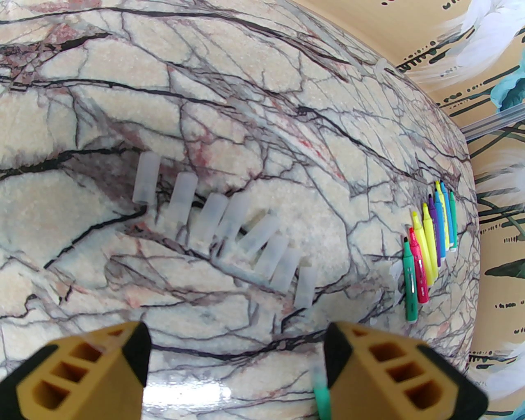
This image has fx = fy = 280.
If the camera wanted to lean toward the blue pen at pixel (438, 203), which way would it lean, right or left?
Right

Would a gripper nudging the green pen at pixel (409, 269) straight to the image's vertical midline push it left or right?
Left

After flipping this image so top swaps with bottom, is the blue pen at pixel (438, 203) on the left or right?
Right

